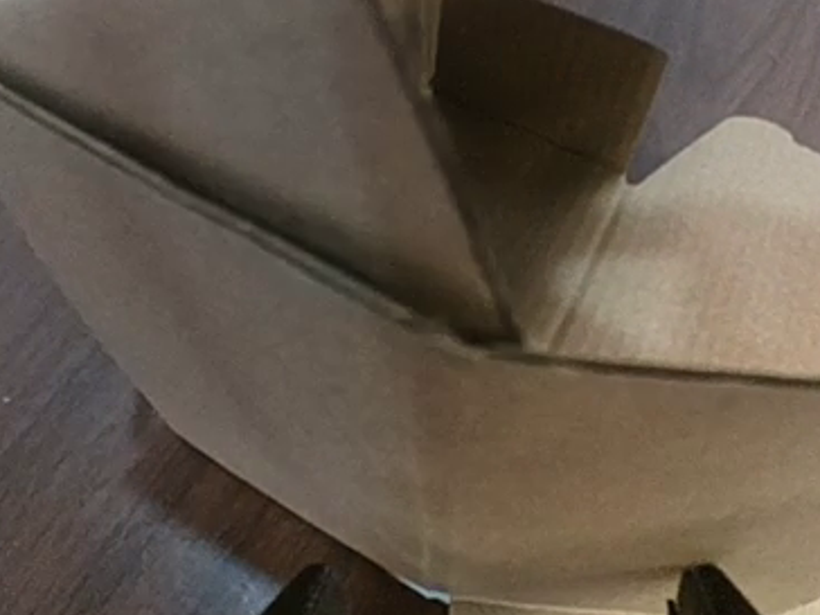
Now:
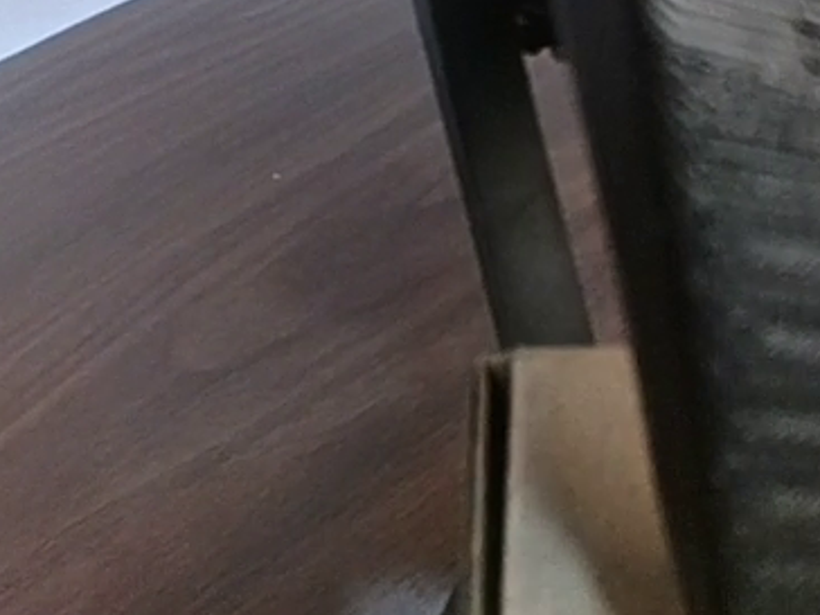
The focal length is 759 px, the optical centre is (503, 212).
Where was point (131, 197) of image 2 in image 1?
out of view
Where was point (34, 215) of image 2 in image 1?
out of view
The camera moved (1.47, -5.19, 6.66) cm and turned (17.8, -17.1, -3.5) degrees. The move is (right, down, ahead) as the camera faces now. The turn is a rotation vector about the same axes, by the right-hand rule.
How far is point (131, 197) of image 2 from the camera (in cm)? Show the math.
Match in image 1: out of view, so can't triangulate
Estimated depth ≈ 23.1 cm
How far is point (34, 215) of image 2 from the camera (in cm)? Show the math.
Match in image 1: out of view, so can't triangulate
Estimated depth ≈ 22.2 cm
